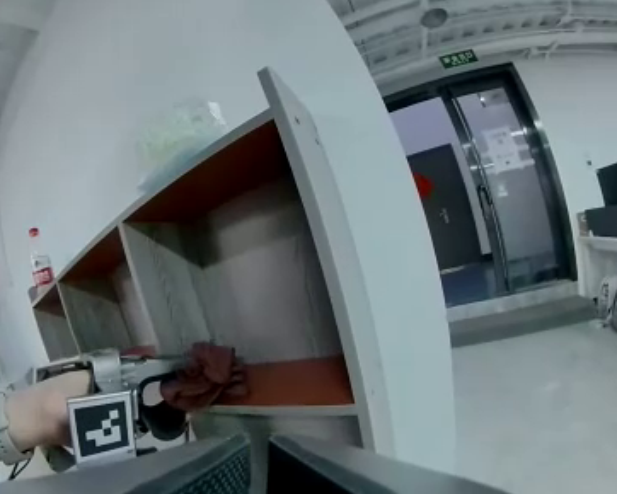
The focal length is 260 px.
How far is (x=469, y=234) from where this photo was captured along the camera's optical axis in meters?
2.87

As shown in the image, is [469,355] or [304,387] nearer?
[304,387]

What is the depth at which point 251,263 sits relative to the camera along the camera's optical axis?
1.292 feet

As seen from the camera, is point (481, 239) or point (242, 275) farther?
point (481, 239)

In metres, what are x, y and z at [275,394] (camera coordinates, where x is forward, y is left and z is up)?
(0.266, 0.034, -0.171)

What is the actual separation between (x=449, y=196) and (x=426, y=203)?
0.26m

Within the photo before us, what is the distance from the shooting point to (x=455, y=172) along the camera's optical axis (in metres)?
2.89

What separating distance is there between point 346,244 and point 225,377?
21.3 centimetres

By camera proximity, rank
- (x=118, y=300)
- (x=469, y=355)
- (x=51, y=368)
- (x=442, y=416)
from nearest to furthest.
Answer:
(x=51, y=368), (x=442, y=416), (x=118, y=300), (x=469, y=355)

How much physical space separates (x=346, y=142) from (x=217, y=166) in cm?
17.0

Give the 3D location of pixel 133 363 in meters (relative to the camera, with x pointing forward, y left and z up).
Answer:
(0.221, 0.191, -0.122)

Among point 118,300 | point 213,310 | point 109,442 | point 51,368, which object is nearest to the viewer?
point 109,442

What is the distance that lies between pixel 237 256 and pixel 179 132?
202mm

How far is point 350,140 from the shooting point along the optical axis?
0.35 metres

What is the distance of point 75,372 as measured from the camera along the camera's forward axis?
0.17 m

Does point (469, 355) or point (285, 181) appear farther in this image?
point (469, 355)

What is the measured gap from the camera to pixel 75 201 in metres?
0.58

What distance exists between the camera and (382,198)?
33.6 centimetres

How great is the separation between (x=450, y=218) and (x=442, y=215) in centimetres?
10.4

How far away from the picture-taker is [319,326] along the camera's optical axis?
360 mm

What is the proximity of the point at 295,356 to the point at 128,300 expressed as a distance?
1.422 ft

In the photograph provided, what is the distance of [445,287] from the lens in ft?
9.69

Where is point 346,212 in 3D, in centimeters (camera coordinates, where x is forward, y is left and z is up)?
(34.8, -5.0, 4.6)
